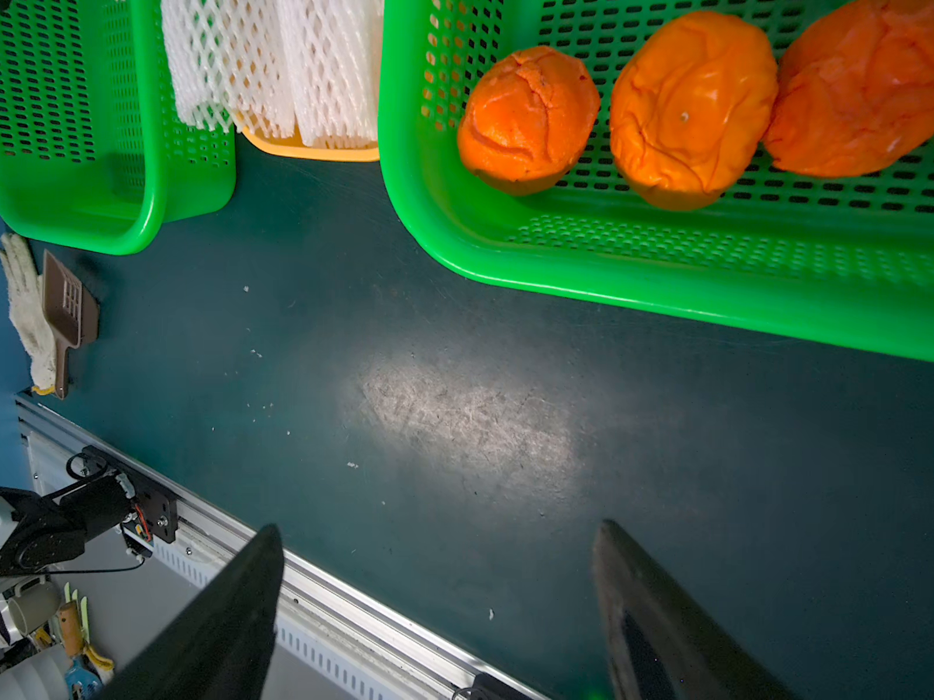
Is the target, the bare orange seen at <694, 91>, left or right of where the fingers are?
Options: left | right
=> right
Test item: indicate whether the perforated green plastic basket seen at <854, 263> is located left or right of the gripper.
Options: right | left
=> right
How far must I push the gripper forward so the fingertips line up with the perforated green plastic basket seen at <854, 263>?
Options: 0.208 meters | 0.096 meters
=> 0.096 meters
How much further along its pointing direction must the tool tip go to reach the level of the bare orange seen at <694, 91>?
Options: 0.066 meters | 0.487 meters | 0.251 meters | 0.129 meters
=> 0.129 meters
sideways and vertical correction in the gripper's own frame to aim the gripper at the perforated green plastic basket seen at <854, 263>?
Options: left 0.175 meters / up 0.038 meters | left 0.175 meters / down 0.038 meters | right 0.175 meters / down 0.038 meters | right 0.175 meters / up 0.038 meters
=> right 0.175 meters / up 0.038 meters
